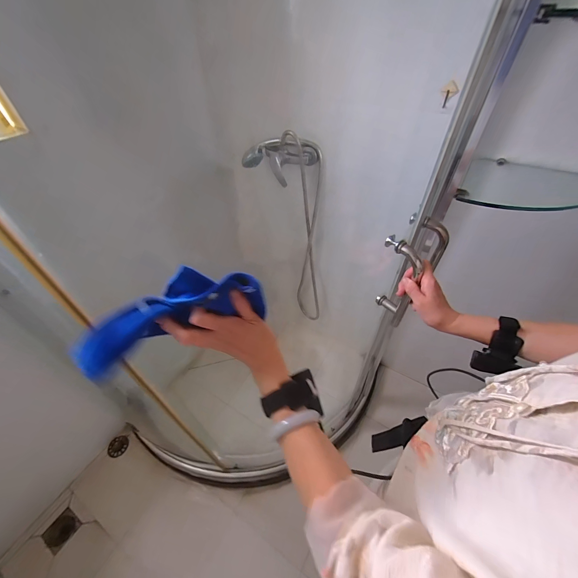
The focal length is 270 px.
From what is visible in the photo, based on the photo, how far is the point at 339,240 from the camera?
44.75 inches

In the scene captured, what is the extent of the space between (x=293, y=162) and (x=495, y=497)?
0.847m

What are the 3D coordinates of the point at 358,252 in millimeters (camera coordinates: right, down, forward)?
(301, -157, 1170)

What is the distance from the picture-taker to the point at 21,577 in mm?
893

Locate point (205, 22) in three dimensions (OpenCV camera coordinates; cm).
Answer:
(-19.9, -63.1, 64.4)

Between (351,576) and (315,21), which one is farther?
(315,21)

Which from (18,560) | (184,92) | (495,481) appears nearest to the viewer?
(495,481)

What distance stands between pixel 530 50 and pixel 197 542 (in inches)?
64.38

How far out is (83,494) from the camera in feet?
3.470

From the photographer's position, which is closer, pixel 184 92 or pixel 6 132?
pixel 6 132

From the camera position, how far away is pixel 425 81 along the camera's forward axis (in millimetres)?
590

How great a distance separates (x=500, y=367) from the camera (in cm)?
42.3

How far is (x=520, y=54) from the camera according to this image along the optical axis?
0.430 meters

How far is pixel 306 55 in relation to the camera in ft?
2.024

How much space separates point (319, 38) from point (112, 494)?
163.2cm

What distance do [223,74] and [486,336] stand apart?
861 millimetres

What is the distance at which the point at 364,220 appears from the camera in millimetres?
1034

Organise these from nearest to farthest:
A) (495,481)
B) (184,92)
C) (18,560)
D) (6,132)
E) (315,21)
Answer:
1. (495,481)
2. (315,21)
3. (6,132)
4. (184,92)
5. (18,560)

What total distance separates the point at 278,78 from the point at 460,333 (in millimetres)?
720

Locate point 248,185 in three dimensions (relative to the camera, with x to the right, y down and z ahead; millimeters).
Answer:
(-143, -369, 968)

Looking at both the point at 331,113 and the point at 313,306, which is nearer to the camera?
the point at 331,113

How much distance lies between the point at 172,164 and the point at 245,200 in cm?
26.3

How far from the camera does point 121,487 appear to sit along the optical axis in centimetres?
110.1
